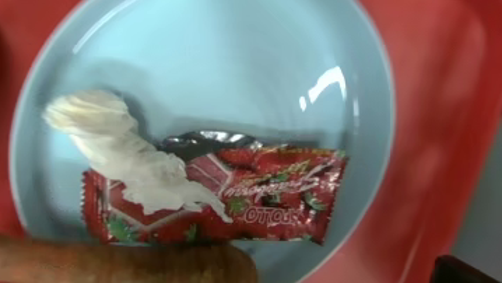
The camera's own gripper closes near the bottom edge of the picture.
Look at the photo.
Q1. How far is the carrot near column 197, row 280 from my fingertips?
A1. Around 12.0 centimeters

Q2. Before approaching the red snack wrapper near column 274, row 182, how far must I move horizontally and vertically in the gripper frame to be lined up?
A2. Right by 3.3 centimeters and down by 6.1 centimeters

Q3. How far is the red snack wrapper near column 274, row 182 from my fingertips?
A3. Around 14.5 centimeters

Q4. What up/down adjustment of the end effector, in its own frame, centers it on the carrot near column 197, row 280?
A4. Down by 8.6 centimeters

